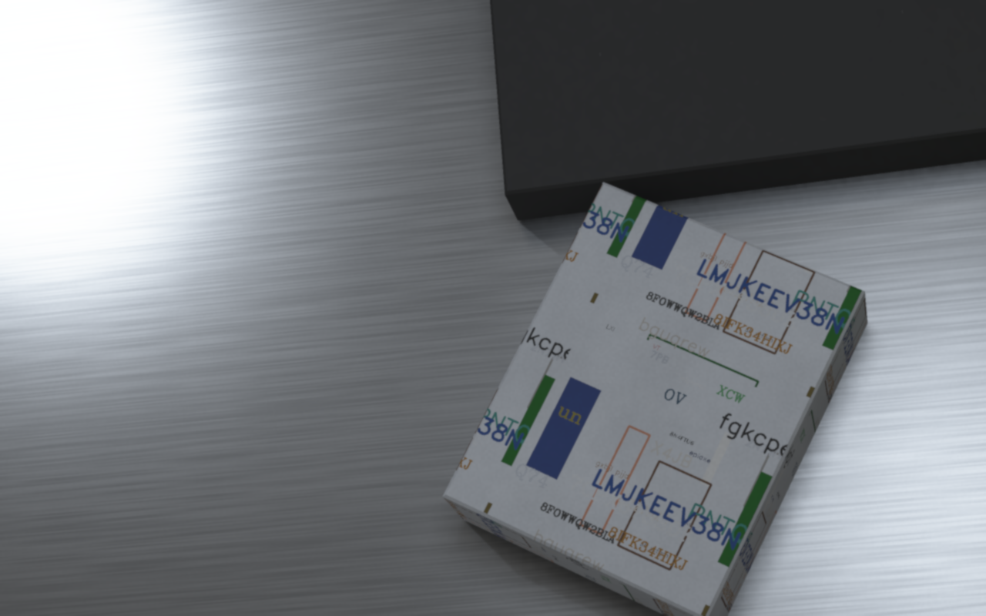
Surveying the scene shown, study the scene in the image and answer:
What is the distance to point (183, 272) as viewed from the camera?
2.178 ft

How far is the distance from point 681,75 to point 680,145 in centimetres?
2.0

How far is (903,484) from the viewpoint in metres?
0.608

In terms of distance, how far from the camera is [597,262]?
610 millimetres

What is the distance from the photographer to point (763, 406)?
1.936 feet

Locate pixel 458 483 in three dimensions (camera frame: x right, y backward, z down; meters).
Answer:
(-0.009, -0.599, 0.046)

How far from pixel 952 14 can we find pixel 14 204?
0.278 metres

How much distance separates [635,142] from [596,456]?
9.1 cm

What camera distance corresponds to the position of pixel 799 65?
624 millimetres

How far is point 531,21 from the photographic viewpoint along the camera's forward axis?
643 mm

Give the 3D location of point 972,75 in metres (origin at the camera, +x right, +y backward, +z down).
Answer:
(0.129, -0.614, -0.062)

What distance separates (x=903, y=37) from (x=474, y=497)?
6.75 inches

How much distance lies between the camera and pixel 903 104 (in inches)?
24.23

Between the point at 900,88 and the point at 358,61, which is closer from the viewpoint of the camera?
the point at 900,88

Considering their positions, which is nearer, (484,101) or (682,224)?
(682,224)

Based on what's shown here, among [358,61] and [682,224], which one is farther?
[358,61]

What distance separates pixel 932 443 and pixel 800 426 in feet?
0.144

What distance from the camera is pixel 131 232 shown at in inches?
26.41

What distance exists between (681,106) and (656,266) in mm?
49

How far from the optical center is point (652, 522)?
0.586 metres

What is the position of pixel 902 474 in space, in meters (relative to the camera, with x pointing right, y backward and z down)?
(0.109, -0.608, 0.044)
